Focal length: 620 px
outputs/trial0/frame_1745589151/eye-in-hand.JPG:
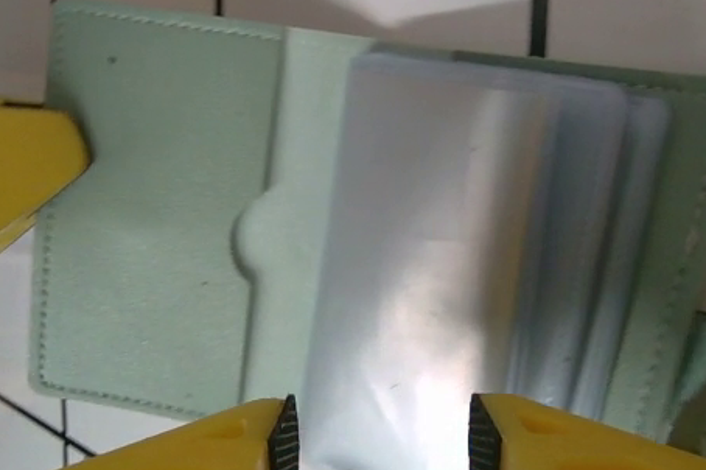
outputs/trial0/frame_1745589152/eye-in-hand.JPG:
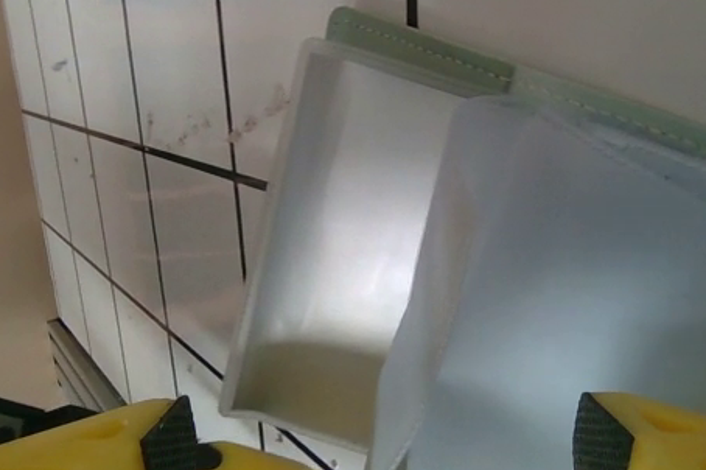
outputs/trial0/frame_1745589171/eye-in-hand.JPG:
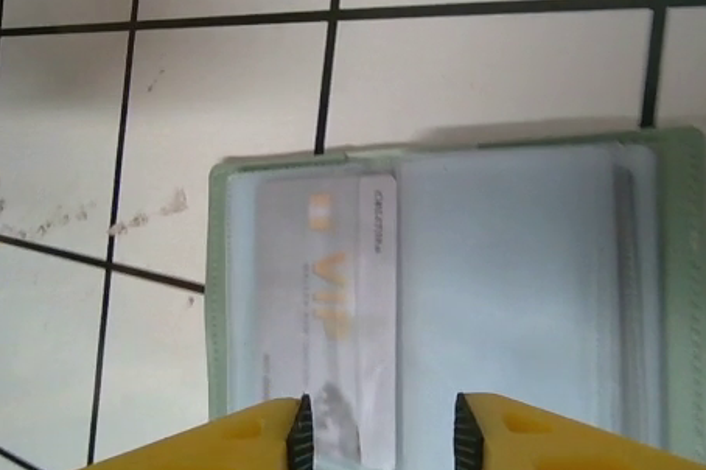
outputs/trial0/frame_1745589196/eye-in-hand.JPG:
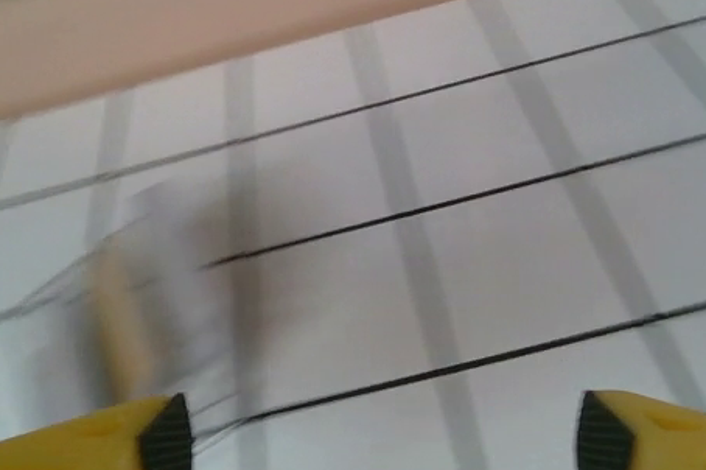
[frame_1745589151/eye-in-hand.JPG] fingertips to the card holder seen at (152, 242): 91 millimetres
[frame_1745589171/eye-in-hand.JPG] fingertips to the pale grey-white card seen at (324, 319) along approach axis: 90 millimetres
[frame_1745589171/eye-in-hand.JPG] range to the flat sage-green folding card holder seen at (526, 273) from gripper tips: 88 millimetres
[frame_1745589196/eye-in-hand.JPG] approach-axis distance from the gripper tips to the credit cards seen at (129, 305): 166 millimetres
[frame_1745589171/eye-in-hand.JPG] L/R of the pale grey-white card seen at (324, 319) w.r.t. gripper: left
